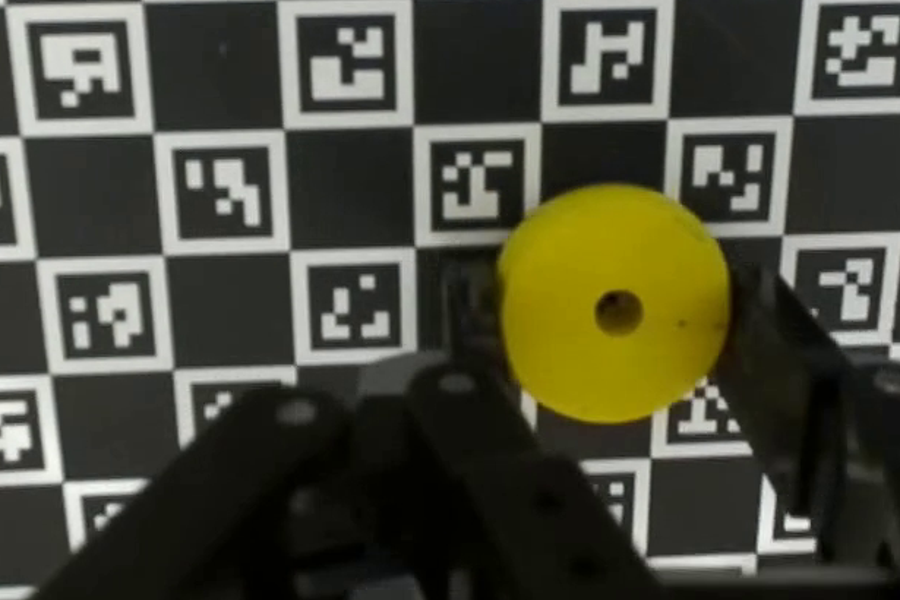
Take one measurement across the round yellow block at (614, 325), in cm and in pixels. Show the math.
Actual size ≈ 3.7 cm
Edges: (610, 184), (618, 421)
Apparent size = √((618 - 610)² + (421 - 184)²) = 237 px
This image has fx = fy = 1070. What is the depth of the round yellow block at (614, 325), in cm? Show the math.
Distance from the camera = focal length × actual size / apparent size = 1070 × 3.7 / 237 = 16.7 cm
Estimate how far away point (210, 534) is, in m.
0.098
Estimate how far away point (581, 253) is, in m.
0.158
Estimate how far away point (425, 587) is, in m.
0.122
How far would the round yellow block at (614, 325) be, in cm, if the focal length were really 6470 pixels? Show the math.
Distance from the camera = focal length × actual size / apparent size = 6470 × 3.7 / 237 = 101.0 cm
